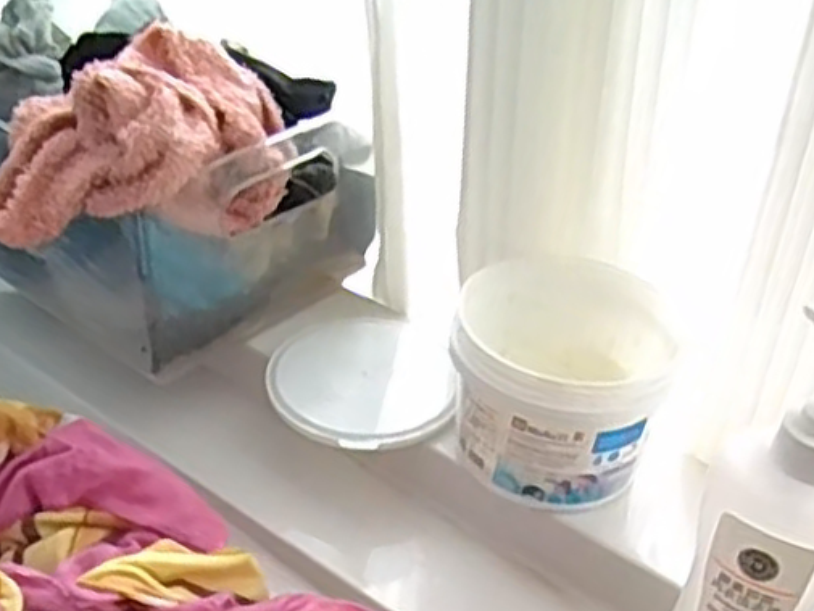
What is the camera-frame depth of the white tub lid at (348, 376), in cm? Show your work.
Edges: (264, 384), (456, 384)
True size across the line of sight ≈ 12.3 cm
Size in the image = 456 - 264 = 192 px
Focal length ≈ 1030 px
Distance = focal length · true size / size in the image = 1030 · 12.3 / 192 = 66.0 cm
